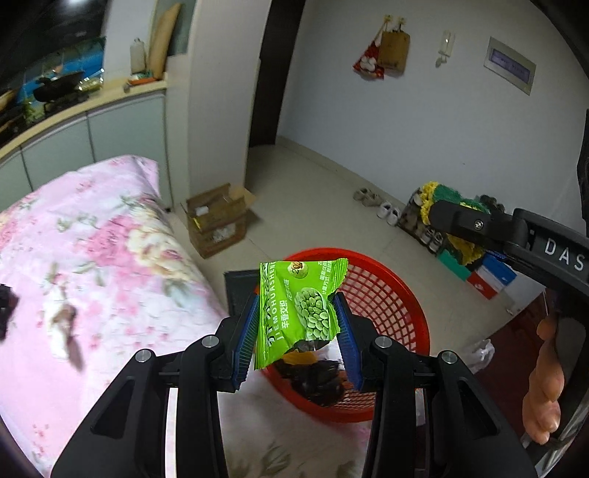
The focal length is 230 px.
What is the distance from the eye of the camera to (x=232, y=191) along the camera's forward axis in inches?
43.05

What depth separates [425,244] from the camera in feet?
4.72

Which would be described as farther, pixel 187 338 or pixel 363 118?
pixel 363 118

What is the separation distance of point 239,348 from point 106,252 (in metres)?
0.21

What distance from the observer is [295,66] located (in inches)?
65.49

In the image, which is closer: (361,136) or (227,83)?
(227,83)

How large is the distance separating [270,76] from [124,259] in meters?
2.14

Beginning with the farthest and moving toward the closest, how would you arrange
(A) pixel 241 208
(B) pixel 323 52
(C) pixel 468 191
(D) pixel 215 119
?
(B) pixel 323 52 > (C) pixel 468 191 > (A) pixel 241 208 > (D) pixel 215 119

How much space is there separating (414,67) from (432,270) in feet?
4.78

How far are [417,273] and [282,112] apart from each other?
195.3 cm

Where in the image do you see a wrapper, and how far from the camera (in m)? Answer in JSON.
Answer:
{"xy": [299, 309], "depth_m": 0.100}

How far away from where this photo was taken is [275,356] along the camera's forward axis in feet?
0.31

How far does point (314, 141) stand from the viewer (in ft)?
6.57

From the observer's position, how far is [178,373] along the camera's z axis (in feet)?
0.21

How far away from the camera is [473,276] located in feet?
4.12

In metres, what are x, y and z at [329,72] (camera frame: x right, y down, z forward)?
(0.300, -1.472, 1.514)

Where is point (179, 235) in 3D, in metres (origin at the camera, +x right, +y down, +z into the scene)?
(-0.607, -0.045, 1.098)

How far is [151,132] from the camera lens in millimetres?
813
